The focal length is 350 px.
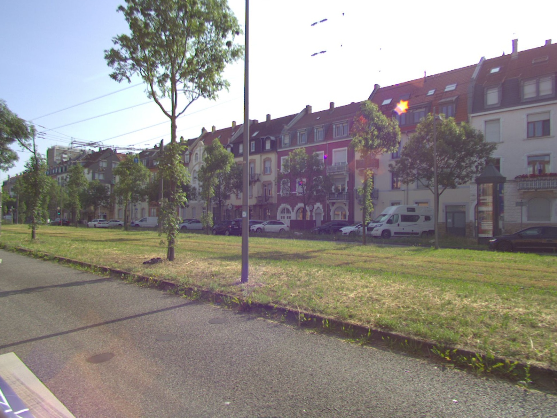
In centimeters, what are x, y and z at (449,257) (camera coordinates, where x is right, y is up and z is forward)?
(581, -160, 1196)

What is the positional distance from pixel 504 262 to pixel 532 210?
81.7ft

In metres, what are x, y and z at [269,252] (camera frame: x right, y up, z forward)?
(-0.37, -1.64, 13.54)

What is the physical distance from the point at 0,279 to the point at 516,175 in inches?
1389

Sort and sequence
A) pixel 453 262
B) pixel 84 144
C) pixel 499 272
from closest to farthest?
pixel 499 272
pixel 453 262
pixel 84 144

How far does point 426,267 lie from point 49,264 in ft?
35.6

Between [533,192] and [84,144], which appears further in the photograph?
[533,192]

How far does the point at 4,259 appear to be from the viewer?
11.6m

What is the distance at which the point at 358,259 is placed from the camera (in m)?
11.3

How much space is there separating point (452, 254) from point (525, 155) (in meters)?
23.6

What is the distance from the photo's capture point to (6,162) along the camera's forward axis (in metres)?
26.6

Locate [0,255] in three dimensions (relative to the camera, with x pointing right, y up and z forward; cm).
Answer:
(-1052, -171, 1287)

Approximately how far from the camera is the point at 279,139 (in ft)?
161

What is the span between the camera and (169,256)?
1064cm

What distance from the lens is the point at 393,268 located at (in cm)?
919

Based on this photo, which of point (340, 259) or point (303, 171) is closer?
point (340, 259)

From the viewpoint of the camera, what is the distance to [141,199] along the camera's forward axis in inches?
2412

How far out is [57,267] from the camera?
961 centimetres

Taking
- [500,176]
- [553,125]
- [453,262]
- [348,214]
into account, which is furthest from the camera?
[348,214]

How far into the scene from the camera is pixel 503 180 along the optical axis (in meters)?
22.4

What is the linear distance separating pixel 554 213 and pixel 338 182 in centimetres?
2064

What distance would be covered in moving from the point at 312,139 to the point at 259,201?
1178cm

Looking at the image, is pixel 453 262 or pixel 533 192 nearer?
pixel 453 262
